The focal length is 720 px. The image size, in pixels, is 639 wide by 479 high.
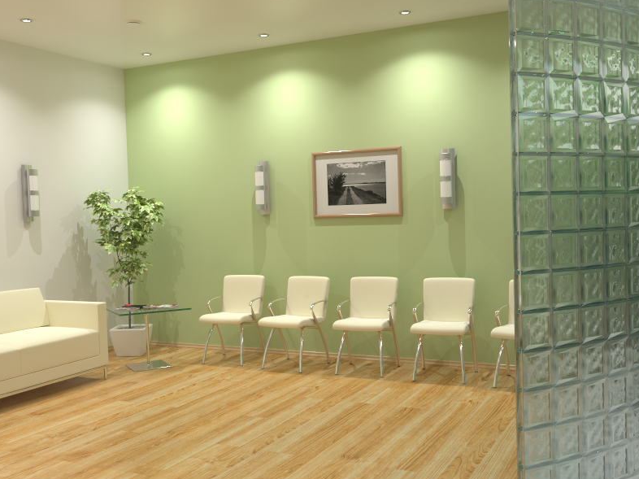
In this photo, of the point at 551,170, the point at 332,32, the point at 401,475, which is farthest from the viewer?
the point at 332,32

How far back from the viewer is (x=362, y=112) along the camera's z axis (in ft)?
24.2

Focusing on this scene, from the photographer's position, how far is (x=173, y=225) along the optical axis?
27.9ft

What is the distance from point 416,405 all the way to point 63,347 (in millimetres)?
3158

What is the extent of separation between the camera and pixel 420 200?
7147 mm

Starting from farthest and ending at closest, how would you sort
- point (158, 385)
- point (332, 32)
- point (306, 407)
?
point (332, 32) → point (158, 385) → point (306, 407)

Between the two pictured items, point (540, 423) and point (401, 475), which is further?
point (401, 475)

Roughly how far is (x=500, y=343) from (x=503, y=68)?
8.46ft

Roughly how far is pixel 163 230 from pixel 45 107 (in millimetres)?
1912

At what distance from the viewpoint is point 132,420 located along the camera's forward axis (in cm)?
548

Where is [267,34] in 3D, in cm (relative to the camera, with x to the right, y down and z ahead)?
(-53, -206, 725)

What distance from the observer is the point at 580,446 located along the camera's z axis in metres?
3.84

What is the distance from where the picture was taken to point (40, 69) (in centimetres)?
756

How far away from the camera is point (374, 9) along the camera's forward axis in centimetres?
650

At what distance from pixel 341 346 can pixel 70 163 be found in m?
3.64

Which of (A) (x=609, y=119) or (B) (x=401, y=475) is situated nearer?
(A) (x=609, y=119)

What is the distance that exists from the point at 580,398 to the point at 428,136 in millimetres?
3757

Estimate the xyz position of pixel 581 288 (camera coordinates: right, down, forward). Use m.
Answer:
(1.38, 0.26, 3.82)

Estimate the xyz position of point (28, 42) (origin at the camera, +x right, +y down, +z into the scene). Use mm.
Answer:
(-2947, -1995, 7278)

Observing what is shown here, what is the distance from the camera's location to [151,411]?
18.8 ft

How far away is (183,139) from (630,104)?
548cm

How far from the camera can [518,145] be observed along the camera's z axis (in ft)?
11.9

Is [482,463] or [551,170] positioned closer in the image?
[551,170]
